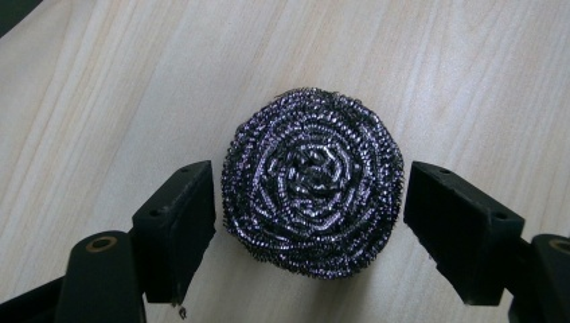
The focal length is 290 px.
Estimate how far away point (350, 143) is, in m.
0.09
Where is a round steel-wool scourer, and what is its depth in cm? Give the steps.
Position in the image: (313, 171)
Edge pixels: (283, 267), (343, 95)
Span in the image = sqrt((343 - 283)**2 + (267 - 95)**2) = 182 px
Actual span ~ 5.5 cm
Distance from the camera = focal length * actual span / span in the image = 290 * 5.5 / 182 = 8.8 cm
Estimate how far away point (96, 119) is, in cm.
12.2
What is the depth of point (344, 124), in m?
0.09
